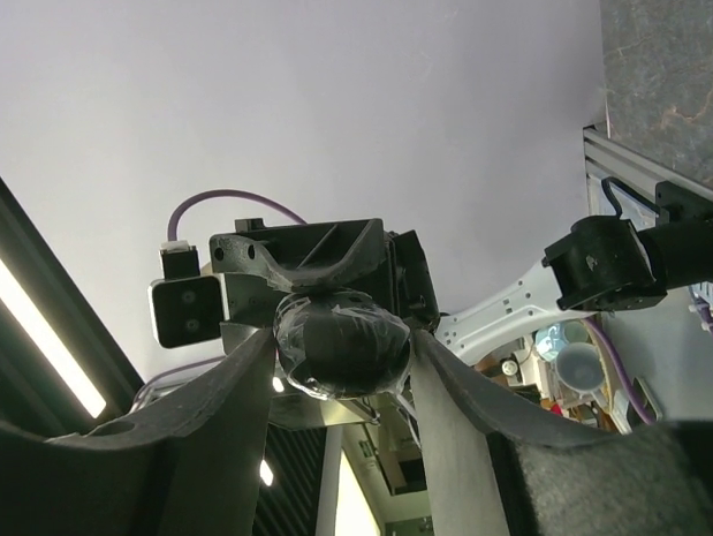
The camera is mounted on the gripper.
> what is distance of the surface at (339, 76) to the camera
Report lengths in metres. Answer in JSON.
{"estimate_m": 0.654}
> what is distance of the surface at (173, 357) to the camera
Report lengths in metres. Answer in JSON.
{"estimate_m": 0.906}
> what is distance of the surface at (491, 452) to the camera
Report lengths in metres. Answer in JSON.
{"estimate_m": 0.065}
> what is distance of the surface at (304, 170) to the camera
Report lengths in metres. Answer in JSON.
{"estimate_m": 0.720}
> what is distance of the surface at (459, 17) to the camera
Report lengths in metres. Answer in JSON.
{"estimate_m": 0.616}
> what is distance of the surface at (431, 302) to the camera
Report lengths in metres. Answer in JSON.
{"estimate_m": 0.379}
> camera to the surface at (196, 503) distance pls
Report lengths in metres. Answer in JSON.
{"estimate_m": 0.067}
